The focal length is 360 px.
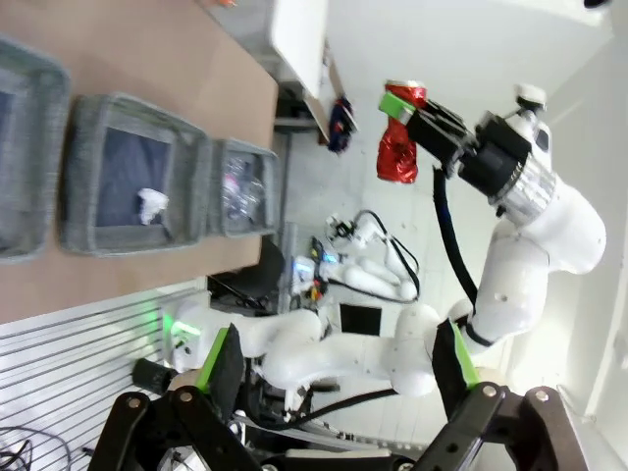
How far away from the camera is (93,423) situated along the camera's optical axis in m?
0.615

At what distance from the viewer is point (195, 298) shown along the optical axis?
3.366 feet

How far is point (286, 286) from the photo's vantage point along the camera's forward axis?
78.91 inches

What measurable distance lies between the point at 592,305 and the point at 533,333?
1070 mm

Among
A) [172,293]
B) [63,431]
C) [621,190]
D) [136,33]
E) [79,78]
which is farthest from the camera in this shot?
[621,190]

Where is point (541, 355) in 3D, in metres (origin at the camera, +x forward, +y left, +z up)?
(2.452, -1.860, -0.963)

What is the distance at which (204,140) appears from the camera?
637 mm

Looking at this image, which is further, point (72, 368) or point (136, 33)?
point (72, 368)

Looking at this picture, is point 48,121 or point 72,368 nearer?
point 48,121

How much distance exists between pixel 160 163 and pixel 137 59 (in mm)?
199

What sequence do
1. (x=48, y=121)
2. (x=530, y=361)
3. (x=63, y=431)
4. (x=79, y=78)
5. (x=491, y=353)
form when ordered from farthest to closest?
(x=491, y=353) > (x=530, y=361) > (x=63, y=431) > (x=79, y=78) > (x=48, y=121)

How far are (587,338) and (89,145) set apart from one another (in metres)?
2.543

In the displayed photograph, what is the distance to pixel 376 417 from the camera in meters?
3.746

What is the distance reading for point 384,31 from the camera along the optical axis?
2.303 meters

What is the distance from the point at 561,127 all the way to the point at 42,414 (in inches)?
136.61

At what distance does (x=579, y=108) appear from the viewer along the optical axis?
203.2 cm

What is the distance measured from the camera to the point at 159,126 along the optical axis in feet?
1.884

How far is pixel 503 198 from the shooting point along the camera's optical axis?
376 millimetres

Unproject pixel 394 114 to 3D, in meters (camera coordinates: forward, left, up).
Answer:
(0.382, -0.088, 0.143)

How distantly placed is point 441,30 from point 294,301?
212.1cm

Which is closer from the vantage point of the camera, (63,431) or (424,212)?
(63,431)

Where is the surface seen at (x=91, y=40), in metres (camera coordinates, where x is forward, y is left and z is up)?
(0.392, 0.337, 0.297)

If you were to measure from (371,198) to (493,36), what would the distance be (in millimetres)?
2098
